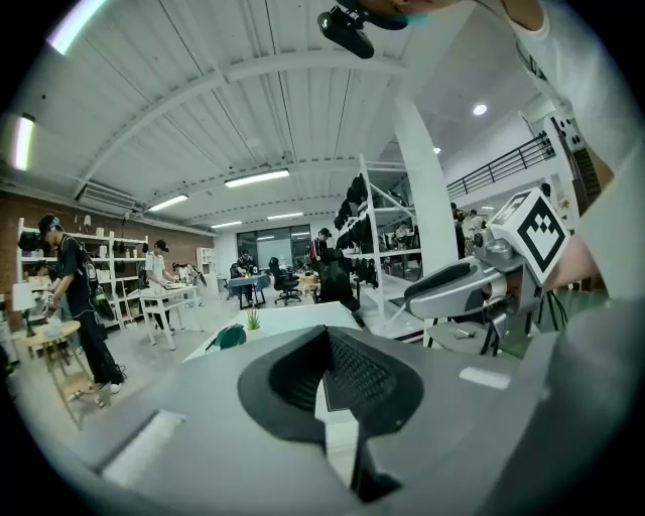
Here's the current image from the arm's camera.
- What's the z-distance of pixel [416, 172] from the camera?
- ~117.2 cm.
- What's the z-distance of pixel [258, 318] from the camera?
- ~74.5 cm.
- What's the z-distance of pixel [358, 125] from the camera?
- ~180.1 cm.
- What's the z-distance of pixel [321, 305] from the camera?
- ~90.9 cm.
- What's the z-distance of pixel [190, 174] from the camera?
- ~212.7 cm.
- What's the z-distance of pixel [333, 269] from the camera?
- ~217.3 cm.
- Say the depth of pixel [454, 325].
- ~86.8 cm.
